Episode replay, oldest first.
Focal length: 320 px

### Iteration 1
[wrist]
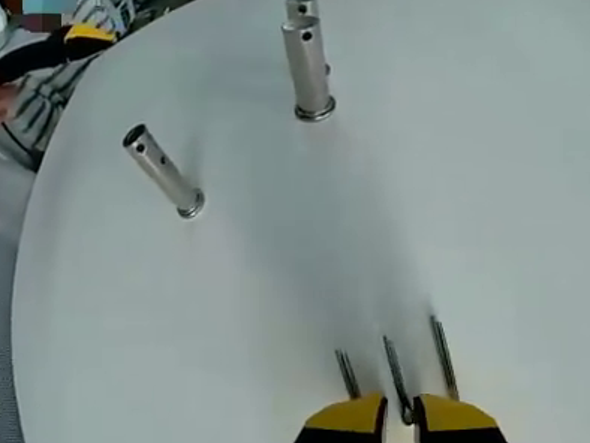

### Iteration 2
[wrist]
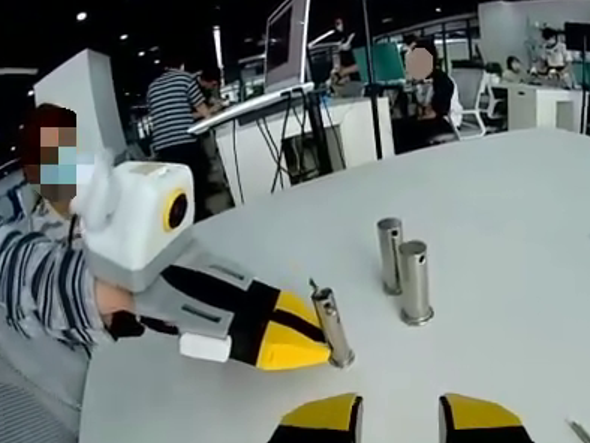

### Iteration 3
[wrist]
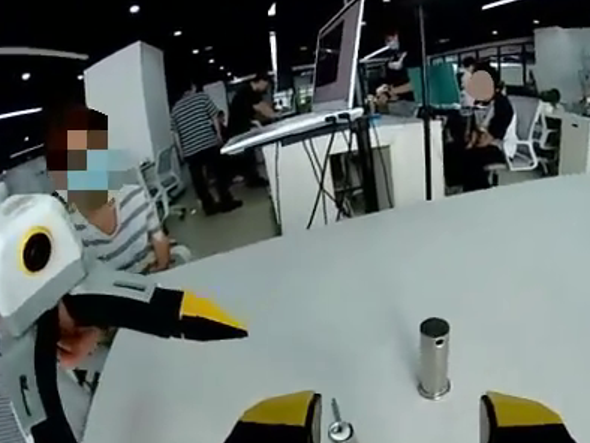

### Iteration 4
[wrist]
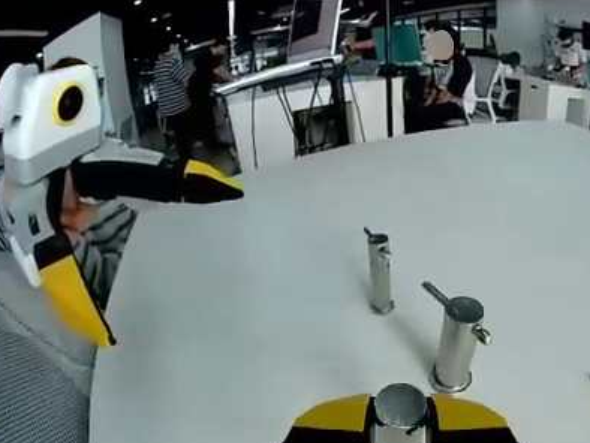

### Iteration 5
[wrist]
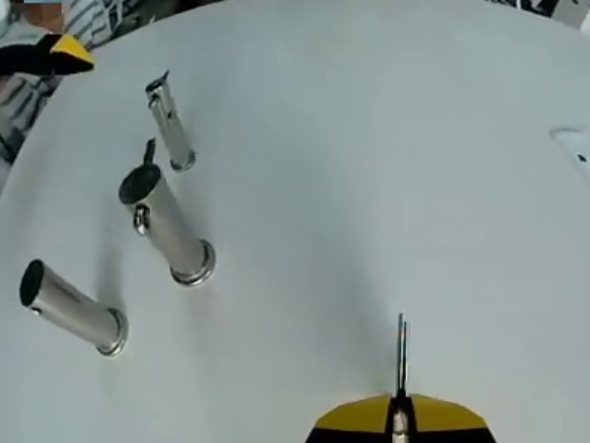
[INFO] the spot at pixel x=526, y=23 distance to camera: 417 mm
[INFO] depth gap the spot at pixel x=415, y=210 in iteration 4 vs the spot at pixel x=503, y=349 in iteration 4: 183 mm
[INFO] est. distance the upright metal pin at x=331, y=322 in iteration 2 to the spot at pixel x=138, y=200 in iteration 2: 135 mm
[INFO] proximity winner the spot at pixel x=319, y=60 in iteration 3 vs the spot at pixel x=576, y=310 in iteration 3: The spot at pixel x=576, y=310 in iteration 3
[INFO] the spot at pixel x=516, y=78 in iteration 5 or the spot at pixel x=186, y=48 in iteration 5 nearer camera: The spot at pixel x=516, y=78 in iteration 5
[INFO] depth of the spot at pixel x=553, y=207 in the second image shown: 318 mm
